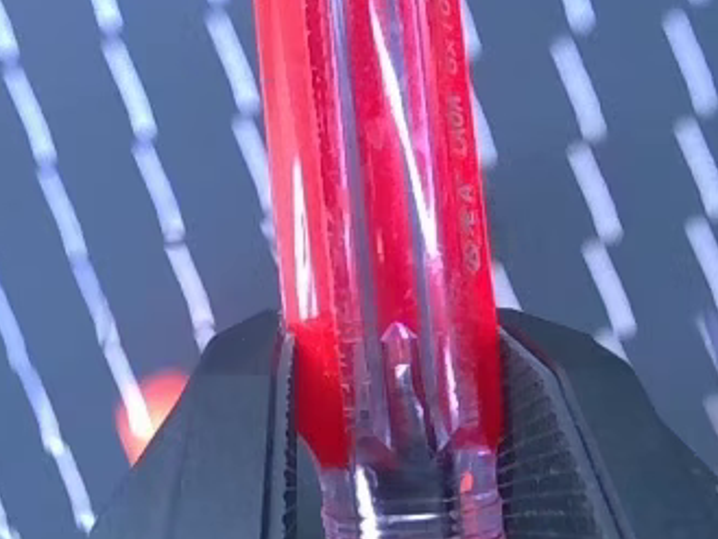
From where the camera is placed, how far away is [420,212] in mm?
89

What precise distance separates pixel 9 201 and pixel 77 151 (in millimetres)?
16

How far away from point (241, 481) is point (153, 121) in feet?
0.323

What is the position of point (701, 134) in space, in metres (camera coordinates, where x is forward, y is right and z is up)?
(0.155, 0.061, 0.024)

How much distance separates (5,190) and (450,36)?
0.315 ft

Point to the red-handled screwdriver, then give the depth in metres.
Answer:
[376, 256], 0.089 metres

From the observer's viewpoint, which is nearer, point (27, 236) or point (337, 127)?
point (337, 127)

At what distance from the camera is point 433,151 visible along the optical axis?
9.0 cm

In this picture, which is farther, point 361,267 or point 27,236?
point 27,236

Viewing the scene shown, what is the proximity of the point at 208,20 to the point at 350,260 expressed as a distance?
0.252 ft

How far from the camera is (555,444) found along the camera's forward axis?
75 mm

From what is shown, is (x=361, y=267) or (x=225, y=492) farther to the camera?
(x=361, y=267)

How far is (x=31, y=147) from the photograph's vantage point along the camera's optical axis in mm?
153

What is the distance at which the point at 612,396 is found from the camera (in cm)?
7.7

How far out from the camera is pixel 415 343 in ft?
0.292

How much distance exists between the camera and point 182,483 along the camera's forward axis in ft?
0.223

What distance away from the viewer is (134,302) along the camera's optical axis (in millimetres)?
159

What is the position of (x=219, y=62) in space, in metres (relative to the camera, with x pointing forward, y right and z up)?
(0.150, -0.025, 0.037)
